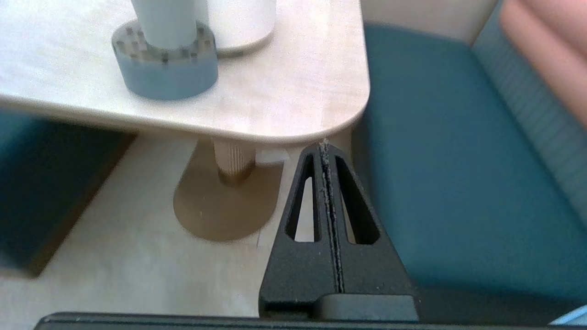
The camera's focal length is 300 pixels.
<question>Please tell me the depth of the cup at (166,20) as seen from the camera. Measure in inches. Answer in a sentence.</question>
<answer>The cup at (166,20) is at a depth of 12.8 inches.</answer>
<question>Say the depth of the spot at (255,121). Measure in inches. Answer in a sentence.</question>
<answer>The image puts the spot at (255,121) at a depth of 13.8 inches.</answer>
<question>Depth estimate for the spot at (194,24), please. Measure in inches. Answer in a sentence.</question>
<answer>Looking through the camera, the spot at (194,24) is about 14.1 inches away.</answer>
<question>How far is the spot at (221,210) from me, looking through this camera, in inches? Answer in a sentence.</question>
<answer>The spot at (221,210) appears at a camera distance of 43.4 inches.</answer>
